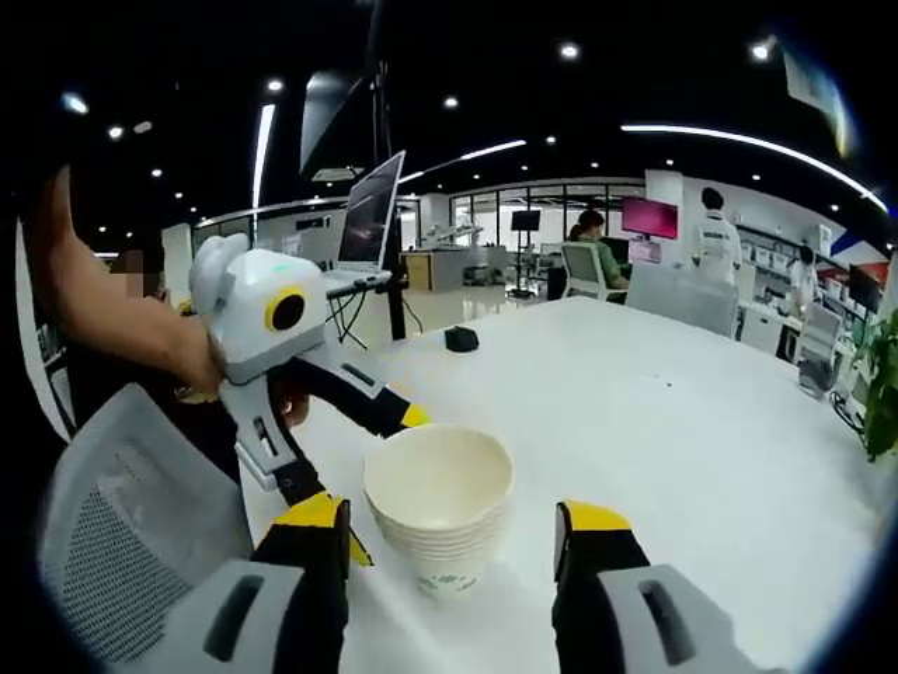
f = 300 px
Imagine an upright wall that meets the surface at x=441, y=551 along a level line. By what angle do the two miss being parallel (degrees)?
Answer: 3
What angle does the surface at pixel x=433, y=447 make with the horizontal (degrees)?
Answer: 31
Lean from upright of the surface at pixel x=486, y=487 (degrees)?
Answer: 57
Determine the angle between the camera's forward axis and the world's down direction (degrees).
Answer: 71
